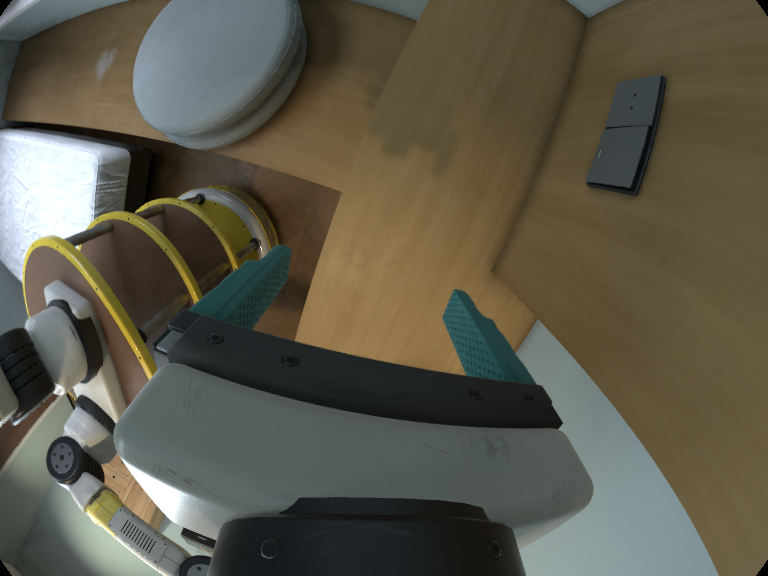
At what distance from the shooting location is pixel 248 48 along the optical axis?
17.83 inches

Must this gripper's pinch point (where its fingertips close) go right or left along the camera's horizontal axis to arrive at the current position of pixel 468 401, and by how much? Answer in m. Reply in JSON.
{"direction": "right", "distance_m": 0.031}

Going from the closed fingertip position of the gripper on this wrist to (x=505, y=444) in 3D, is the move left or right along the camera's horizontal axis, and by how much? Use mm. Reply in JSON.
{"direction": "right", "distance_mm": 37}

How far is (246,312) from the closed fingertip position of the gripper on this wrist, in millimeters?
90

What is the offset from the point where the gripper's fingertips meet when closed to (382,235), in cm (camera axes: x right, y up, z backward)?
(0.6, 8.1, -25.9)

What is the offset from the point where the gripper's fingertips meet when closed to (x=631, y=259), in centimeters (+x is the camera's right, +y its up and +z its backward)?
(24.7, 2.5, -1.3)

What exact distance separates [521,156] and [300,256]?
1.026m

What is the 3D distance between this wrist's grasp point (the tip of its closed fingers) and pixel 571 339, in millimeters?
226

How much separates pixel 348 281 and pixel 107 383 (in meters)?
0.531

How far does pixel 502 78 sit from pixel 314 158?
563 millimetres

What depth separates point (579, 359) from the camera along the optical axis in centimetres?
23.2

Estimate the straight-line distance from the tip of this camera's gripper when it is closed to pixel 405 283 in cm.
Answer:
29.7

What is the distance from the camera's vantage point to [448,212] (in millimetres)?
433

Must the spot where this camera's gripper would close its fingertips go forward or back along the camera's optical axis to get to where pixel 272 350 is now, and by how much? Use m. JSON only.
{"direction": "back", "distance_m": 0.119}

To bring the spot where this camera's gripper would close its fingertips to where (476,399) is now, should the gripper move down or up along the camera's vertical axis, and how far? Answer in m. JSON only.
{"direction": "down", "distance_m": 0.033}

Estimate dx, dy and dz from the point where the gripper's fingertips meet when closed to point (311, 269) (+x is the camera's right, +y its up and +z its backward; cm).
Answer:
(-31.9, 8.1, -106.5)

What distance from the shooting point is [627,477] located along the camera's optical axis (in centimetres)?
20.7

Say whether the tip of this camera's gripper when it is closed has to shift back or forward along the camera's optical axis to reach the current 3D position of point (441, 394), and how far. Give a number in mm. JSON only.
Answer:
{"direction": "back", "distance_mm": 116}

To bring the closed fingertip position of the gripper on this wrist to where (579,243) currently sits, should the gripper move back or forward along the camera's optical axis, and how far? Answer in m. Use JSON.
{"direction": "forward", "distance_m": 0.093}

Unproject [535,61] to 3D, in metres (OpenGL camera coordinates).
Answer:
(0.257, 0.385, -0.323)
